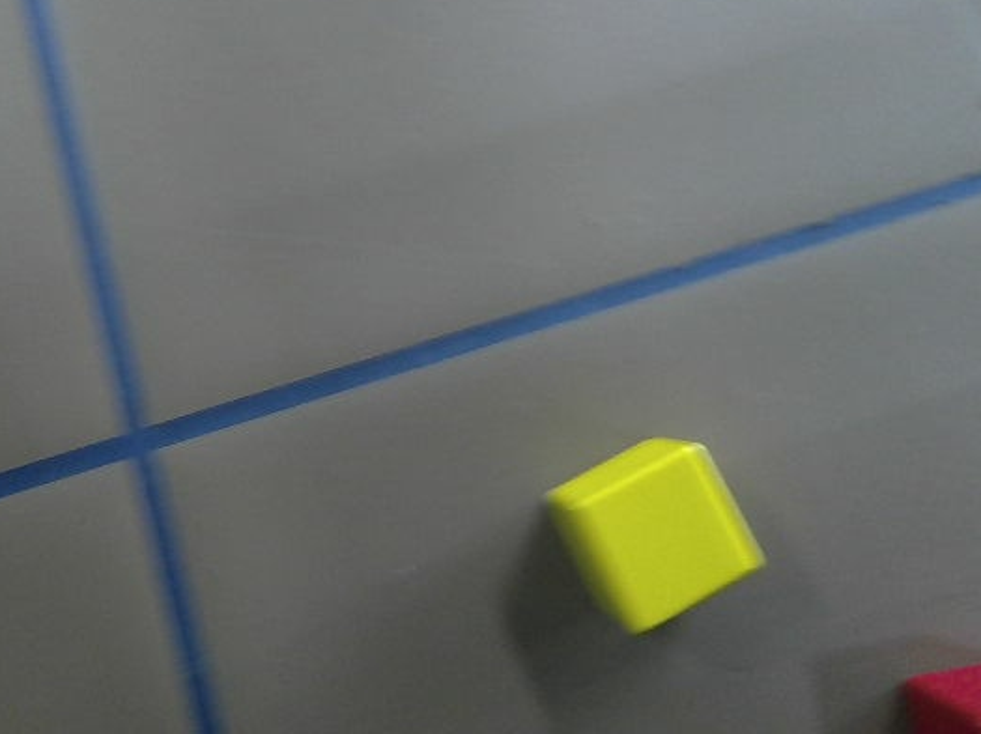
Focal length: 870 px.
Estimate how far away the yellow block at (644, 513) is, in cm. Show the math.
Actual span ≈ 5.8 cm
Edges: (615, 458), (692, 603)
Span in the image = sqrt((692 - 615)^2 + (603 - 458)^2) = 164 px
Distance from the camera = focal length * actual span / span in the image = 870 * 5.8 / 164 = 30.8 cm
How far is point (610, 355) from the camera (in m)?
0.365
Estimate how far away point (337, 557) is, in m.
0.350
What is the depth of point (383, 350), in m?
0.363
